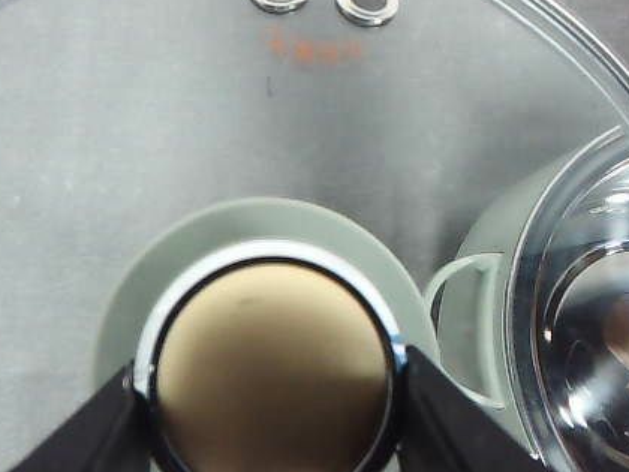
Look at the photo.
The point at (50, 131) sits 47.4 centimetres from the camera.
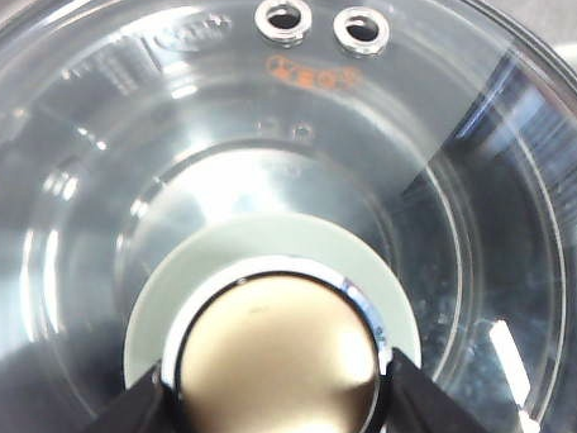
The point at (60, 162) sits 21.1 centimetres from the camera.
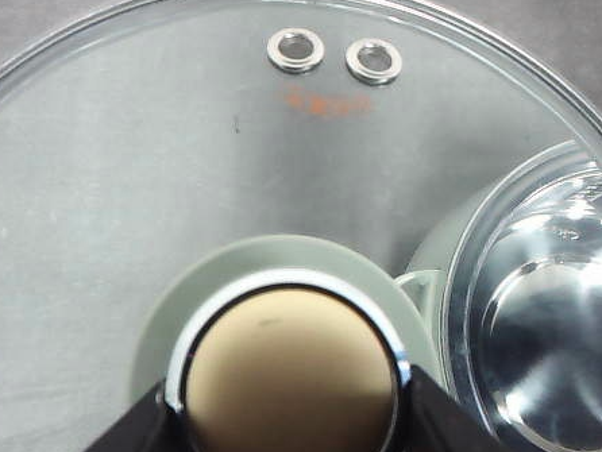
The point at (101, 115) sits 49.3 centimetres from the camera.
